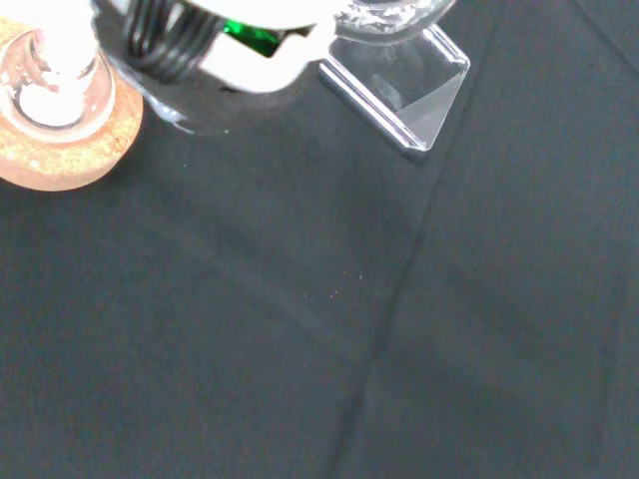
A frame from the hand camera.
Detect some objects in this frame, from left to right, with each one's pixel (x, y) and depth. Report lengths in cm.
1. cork coaster: [25, 162]; 26.1 cm
2. clear glass: [47, 105]; 26.1 cm
3. clear acrylic stand: [408, 89]; 43.1 cm

